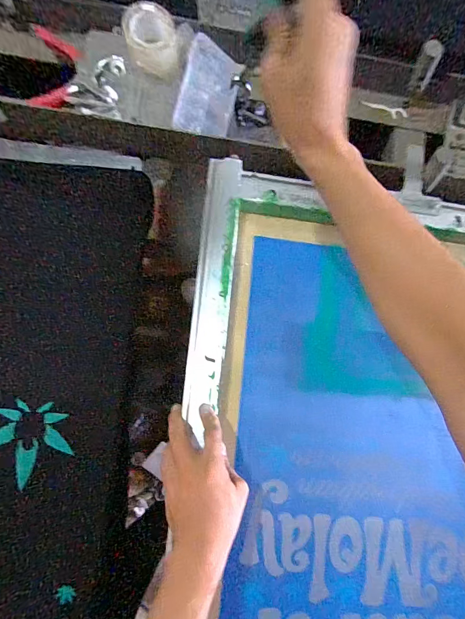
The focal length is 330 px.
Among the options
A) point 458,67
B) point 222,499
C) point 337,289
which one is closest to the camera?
point 222,499

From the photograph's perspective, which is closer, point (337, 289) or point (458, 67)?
point (337, 289)

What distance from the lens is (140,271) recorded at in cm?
55.2

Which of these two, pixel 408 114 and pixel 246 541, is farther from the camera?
pixel 408 114

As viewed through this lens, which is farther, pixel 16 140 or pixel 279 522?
pixel 16 140

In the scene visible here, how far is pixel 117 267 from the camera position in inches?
21.37

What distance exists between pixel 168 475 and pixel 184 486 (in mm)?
22

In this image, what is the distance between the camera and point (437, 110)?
0.528 metres

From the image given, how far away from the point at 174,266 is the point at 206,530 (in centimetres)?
38.7

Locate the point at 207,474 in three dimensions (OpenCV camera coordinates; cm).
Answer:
(-2.6, 16.4, 30.5)

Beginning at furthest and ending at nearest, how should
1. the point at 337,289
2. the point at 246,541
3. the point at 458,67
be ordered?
the point at 458,67 → the point at 337,289 → the point at 246,541

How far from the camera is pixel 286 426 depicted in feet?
1.288

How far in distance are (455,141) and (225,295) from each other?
16.29 inches

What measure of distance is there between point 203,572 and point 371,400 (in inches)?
10.97

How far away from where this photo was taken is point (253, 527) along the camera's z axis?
349mm

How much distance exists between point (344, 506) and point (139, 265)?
44.7 cm

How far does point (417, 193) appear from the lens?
46.2cm

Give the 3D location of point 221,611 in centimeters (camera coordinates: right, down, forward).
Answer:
(-1.7, 34.9, 31.9)

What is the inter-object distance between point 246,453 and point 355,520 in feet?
0.526

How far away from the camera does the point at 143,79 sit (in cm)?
54.1

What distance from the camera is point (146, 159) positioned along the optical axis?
20.72 inches

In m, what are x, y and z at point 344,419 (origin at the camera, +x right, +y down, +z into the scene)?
(0.143, 0.142, 0.391)

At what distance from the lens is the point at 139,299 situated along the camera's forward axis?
21.80 inches
